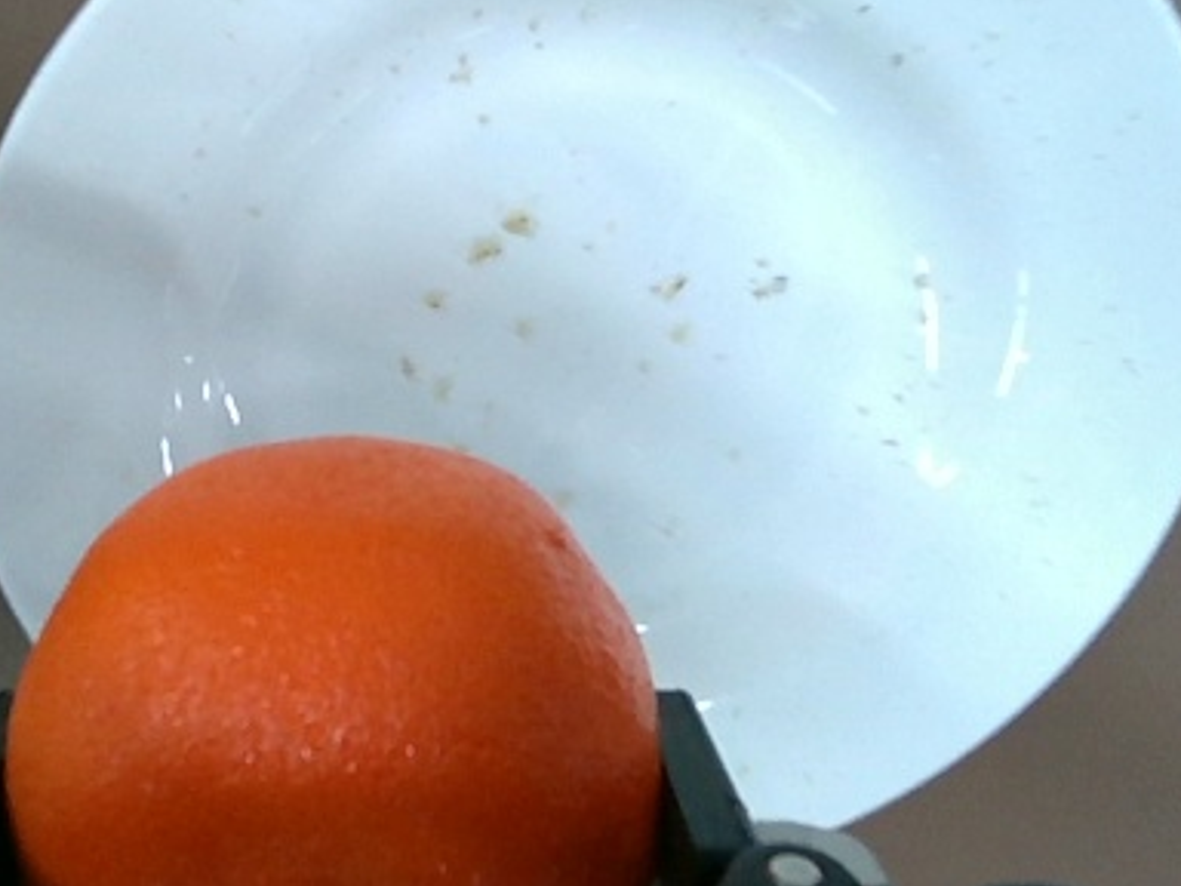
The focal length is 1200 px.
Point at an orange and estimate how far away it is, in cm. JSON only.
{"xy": [336, 755], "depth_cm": 11.6}
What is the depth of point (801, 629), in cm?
24.9
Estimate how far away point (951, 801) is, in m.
0.297
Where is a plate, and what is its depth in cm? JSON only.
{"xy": [665, 124], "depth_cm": 21.5}
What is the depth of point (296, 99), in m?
0.199
